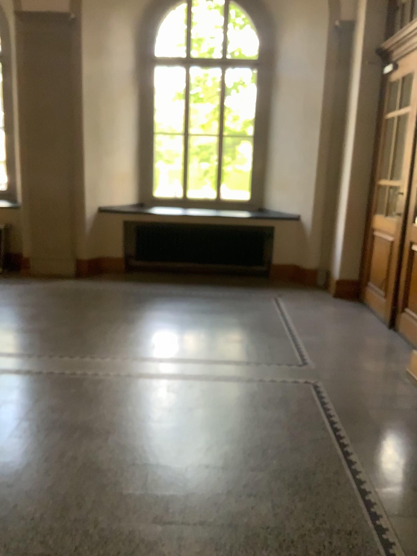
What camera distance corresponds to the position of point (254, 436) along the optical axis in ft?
8.74

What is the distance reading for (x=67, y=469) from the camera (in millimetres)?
2312

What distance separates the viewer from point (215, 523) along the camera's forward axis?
2.00 m

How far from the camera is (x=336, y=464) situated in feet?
7.93

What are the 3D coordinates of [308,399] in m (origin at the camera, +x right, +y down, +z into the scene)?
(0.67, 0.85, 3.12)

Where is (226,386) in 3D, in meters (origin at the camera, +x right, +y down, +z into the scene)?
(0.13, 0.80, 3.27)

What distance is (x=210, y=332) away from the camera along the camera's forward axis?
434 cm

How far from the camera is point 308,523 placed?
2010 millimetres

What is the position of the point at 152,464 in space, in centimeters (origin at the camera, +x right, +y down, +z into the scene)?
(-28, 97, 237)

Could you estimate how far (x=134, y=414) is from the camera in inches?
112

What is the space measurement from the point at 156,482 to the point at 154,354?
1610 mm

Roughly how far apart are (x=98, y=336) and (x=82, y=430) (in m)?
1.55

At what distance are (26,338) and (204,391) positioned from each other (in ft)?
5.86

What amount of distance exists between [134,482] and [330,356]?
2158mm

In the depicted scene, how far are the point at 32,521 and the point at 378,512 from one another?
4.92ft

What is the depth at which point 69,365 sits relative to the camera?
3.55 meters

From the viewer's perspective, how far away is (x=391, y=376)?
11.7ft
